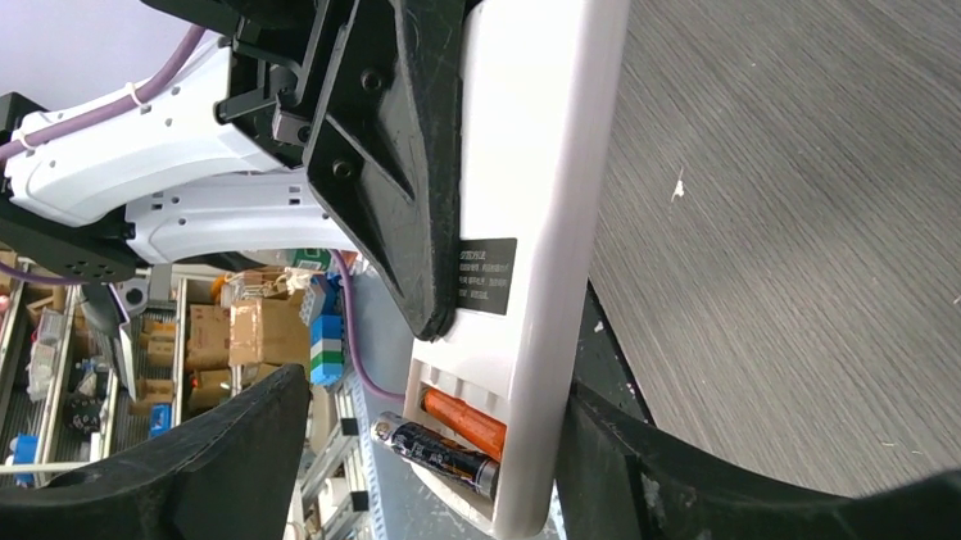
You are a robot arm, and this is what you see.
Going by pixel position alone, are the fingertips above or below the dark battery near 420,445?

In the photo, the fingertips are above the dark battery near 420,445.

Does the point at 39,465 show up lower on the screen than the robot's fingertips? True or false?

True.

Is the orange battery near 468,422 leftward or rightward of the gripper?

Going by the photo, right.

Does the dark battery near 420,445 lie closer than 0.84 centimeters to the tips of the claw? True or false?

False

